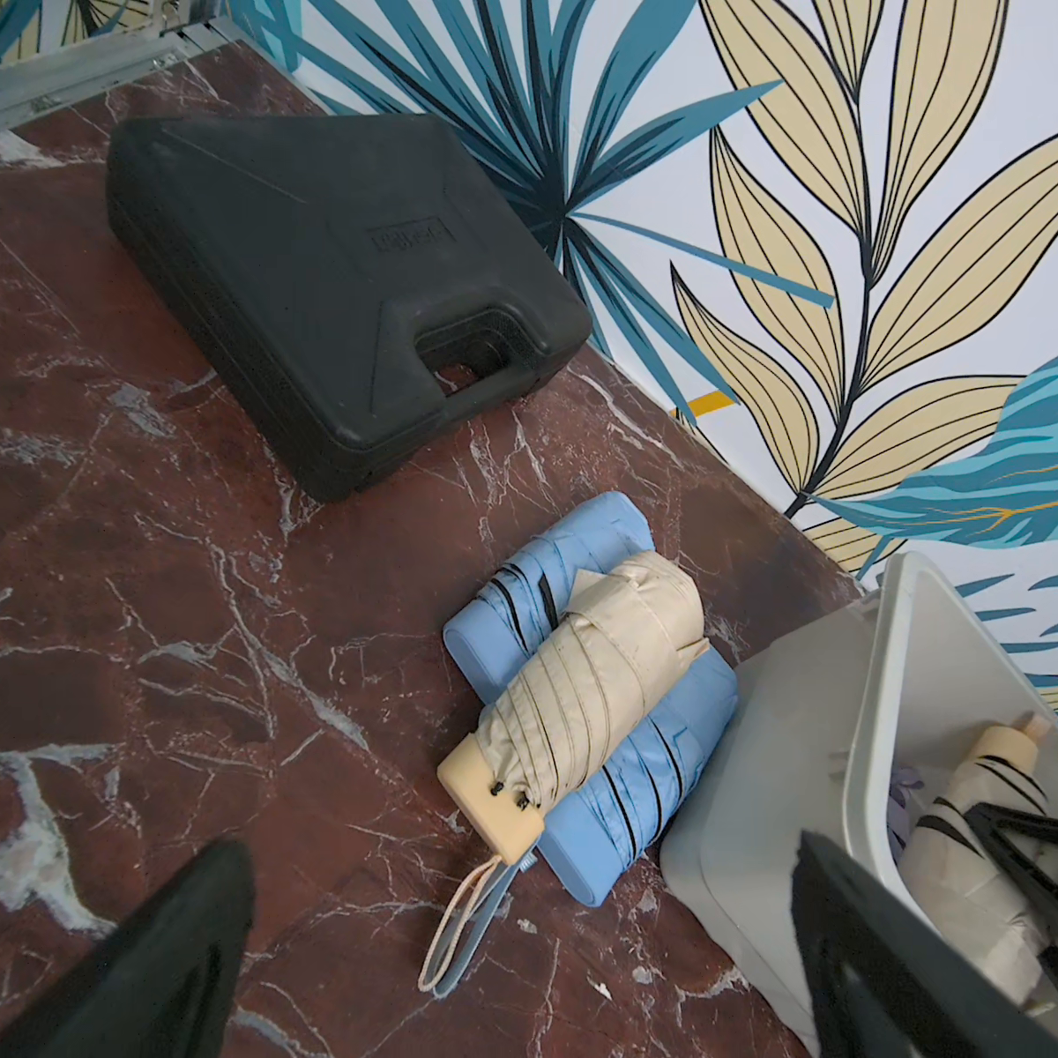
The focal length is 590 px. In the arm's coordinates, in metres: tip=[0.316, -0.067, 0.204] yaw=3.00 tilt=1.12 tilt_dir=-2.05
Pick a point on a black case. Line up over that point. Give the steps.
Black case: at (344, 262)
Where the gripper would land: (231, 892)
Offset right in the image ≈ -0.023 m, ignoring height (the point only appears right of the landing spot because of the viewpoint)
Offset up in the image ≈ 0.265 m
Image right, in the arm's axes = (cos(yaw), sin(yaw)) = (cos(3.00), sin(3.00)) = (-0.990, 0.141)
Image up, in the arm's axes = (-sin(yaw), cos(yaw)) = (-0.141, -0.990)
Move = offset right × image right + offset up × image up = -0.023 × (-0.990, 0.141) + 0.265 × (-0.141, -0.990) = (-0.015, -0.266) m
Target = tip + move = (0.316, -0.067) + (-0.015, -0.266) = (0.301, -0.333) m
Distance to move = √((-0.015)² + (-0.266)²) = 0.266 m
Lined up before the move (within 0.02 m)? 0.266 ≥ 0.02, so no
